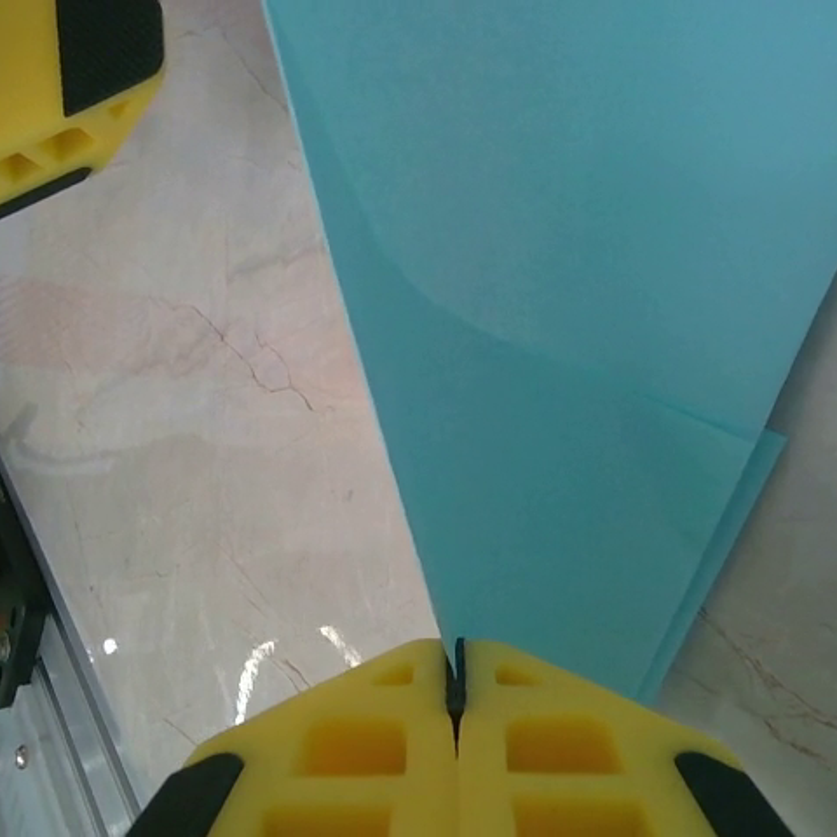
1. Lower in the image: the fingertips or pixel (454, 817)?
pixel (454, 817)
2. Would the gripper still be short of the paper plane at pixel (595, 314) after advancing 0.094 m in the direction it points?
no
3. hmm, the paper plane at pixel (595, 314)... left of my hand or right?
right
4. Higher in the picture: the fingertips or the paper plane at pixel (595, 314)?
the paper plane at pixel (595, 314)
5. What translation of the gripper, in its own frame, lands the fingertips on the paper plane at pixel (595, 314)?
right by 0.023 m, then up by 0.038 m, then forward by 0.041 m
